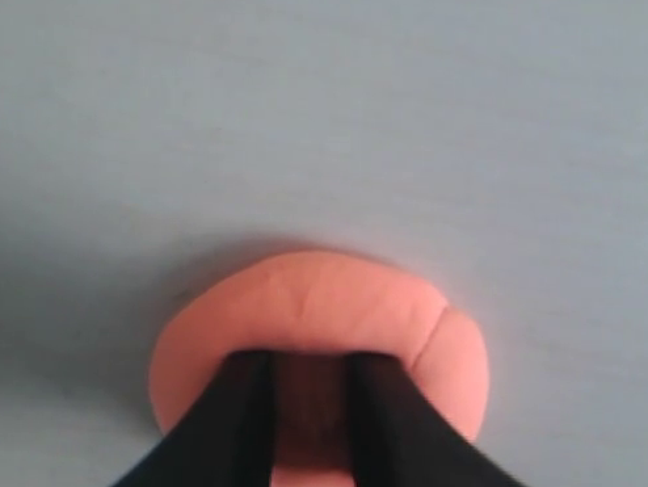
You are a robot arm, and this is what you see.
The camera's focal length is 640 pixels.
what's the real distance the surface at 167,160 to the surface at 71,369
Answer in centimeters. 4.6
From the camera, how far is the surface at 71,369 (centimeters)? 12.5
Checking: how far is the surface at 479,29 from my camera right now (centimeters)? 10.3
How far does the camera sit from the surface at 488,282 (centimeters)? 11.7
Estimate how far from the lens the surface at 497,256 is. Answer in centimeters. 11.5
